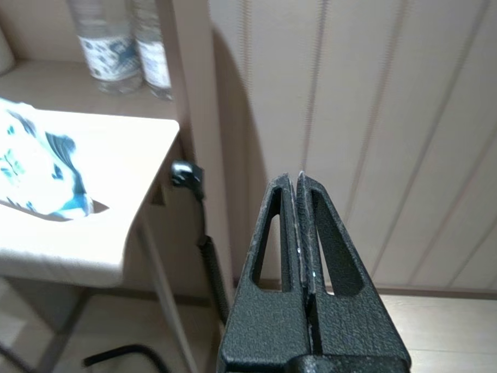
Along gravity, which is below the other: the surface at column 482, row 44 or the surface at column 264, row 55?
The surface at column 264, row 55 is lower.
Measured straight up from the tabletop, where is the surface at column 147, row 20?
It's 0.109 metres up.
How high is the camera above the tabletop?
The camera is at 0.274 metres.
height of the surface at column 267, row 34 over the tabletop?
It's 0.051 metres up.
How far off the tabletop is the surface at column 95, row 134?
Its height is 0.000 metres.
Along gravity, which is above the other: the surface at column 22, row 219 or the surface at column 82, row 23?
It's the surface at column 82, row 23.
